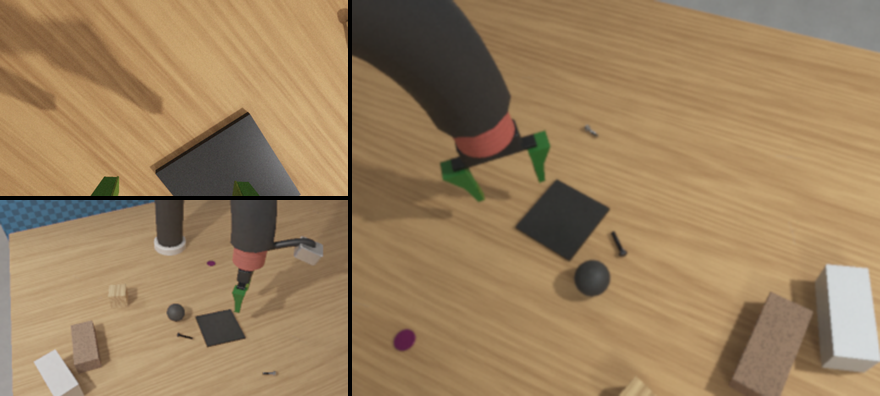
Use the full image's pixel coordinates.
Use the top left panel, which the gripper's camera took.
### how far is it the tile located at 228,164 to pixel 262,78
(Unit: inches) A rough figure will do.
3 inches.

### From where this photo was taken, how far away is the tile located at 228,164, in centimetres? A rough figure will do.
19 centimetres.

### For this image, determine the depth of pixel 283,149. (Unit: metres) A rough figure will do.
0.20 metres.

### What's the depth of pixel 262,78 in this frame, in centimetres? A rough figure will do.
18 centimetres.

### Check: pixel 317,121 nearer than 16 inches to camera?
Yes.

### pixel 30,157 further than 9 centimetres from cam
Yes.

